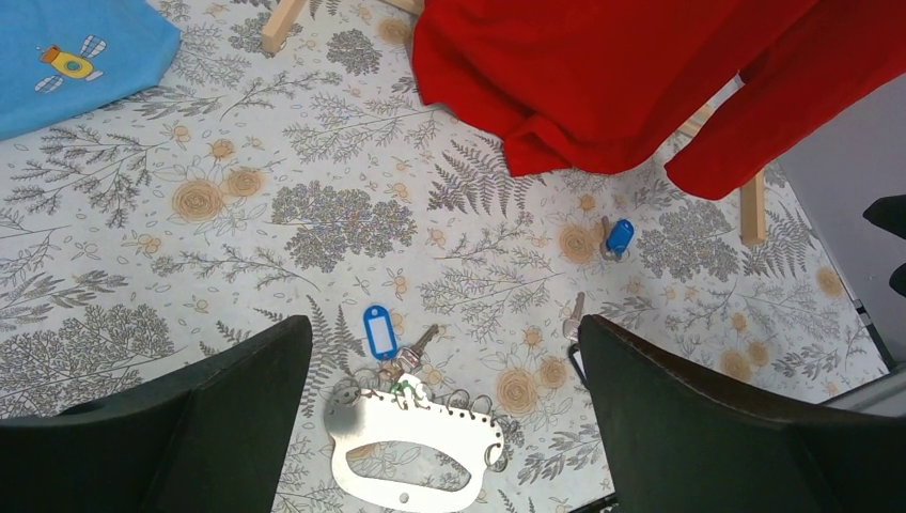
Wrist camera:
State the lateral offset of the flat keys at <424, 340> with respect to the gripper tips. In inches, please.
Close to 1.0 inches left.
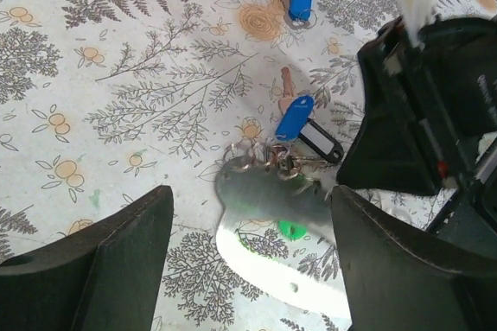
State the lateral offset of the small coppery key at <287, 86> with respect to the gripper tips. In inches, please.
Close to 1.0 inches right.
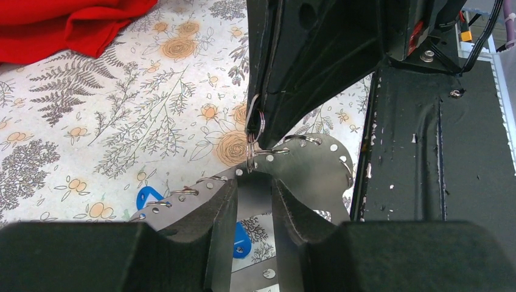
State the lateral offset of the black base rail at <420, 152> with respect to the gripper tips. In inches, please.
Close to 5.9 inches right.
